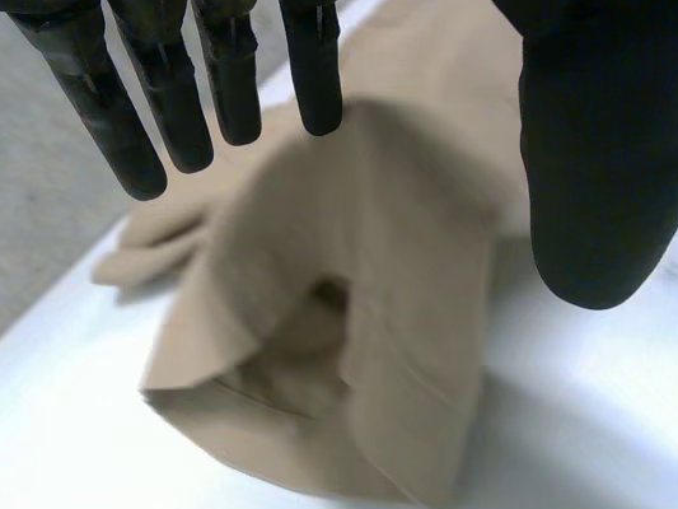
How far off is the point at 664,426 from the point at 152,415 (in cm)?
27.5

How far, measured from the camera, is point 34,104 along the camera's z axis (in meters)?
0.620

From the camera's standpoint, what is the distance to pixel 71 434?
0.356 m

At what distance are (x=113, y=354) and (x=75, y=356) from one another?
0.071 m

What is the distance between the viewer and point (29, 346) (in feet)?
1.800

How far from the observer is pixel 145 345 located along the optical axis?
384mm

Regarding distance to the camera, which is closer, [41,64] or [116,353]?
[116,353]

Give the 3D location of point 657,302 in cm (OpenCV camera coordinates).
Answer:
(12.3, 1.9, 19.7)

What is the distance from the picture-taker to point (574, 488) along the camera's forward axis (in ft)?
0.534

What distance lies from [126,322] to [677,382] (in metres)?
0.404

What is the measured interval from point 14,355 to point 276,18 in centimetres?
59.2

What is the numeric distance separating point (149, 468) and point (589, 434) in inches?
9.07

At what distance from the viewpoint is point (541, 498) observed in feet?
0.540

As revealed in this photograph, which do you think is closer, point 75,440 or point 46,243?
point 75,440

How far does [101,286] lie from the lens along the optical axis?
54.6 cm

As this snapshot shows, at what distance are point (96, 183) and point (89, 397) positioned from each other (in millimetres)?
393

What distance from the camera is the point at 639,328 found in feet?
0.630

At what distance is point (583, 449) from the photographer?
17.0 centimetres

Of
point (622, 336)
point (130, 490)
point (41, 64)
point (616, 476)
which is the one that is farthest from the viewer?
point (41, 64)

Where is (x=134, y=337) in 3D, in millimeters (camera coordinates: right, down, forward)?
(-171, 70, 407)

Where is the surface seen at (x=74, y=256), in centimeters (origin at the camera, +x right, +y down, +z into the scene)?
(-37.1, 0.3, 68.2)

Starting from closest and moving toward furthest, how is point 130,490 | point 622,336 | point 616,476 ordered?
point 616,476
point 622,336
point 130,490
